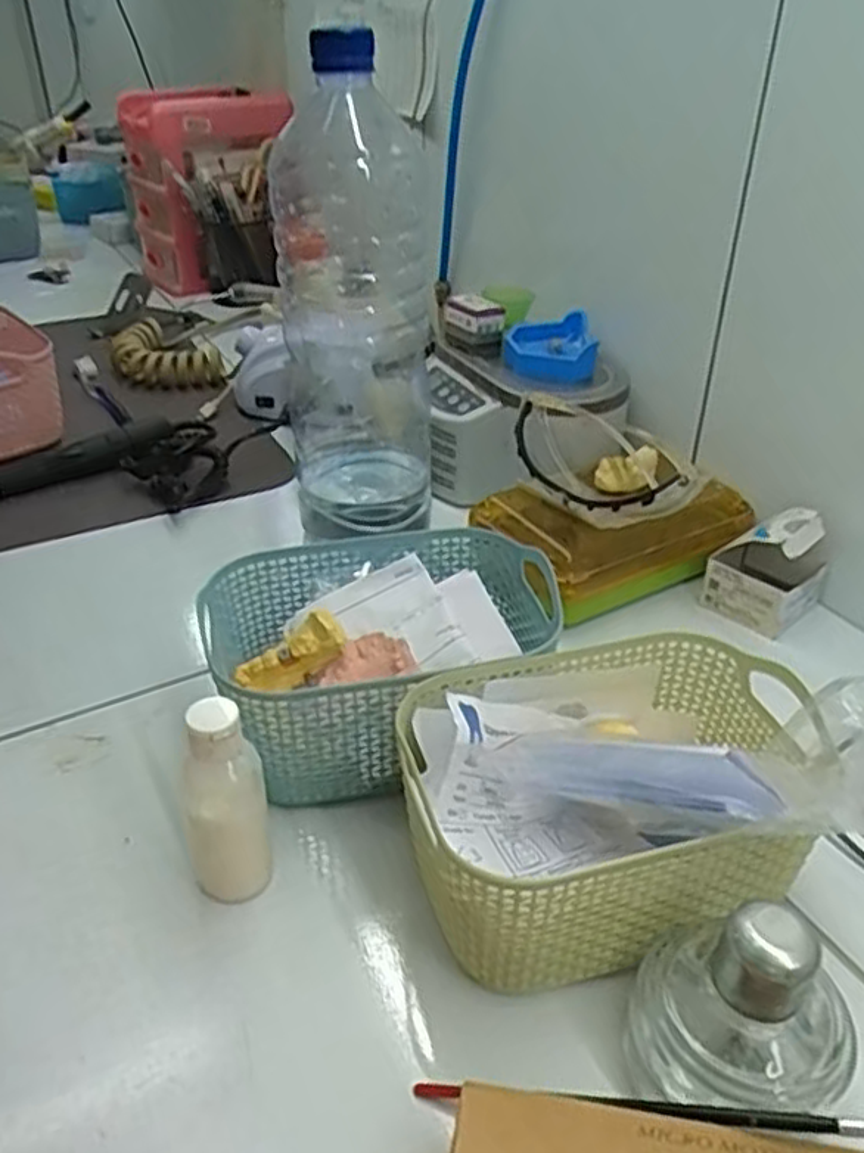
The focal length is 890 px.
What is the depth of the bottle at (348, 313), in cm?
50.7
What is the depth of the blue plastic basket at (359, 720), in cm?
45.8
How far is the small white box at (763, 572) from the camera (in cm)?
55.6
